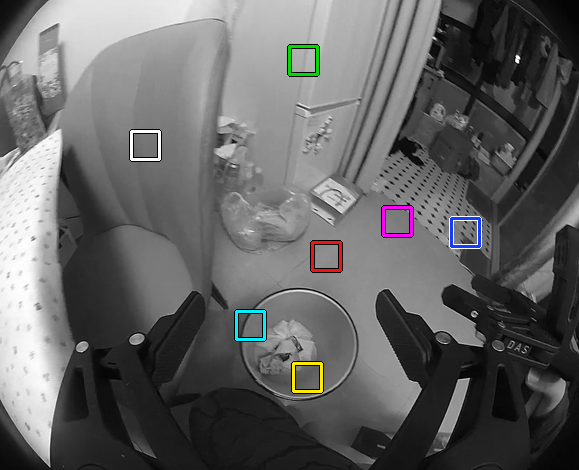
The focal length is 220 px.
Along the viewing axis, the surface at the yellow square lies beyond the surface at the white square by 8.0 in.
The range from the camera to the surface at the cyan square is 16.8 in.
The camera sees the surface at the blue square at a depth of 52.0 in.
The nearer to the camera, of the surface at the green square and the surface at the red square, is the surface at the green square.
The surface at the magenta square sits 49.7 in from the camera.
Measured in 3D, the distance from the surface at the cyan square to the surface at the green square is 31.0 in.
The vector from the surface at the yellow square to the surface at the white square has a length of 26.9 in.
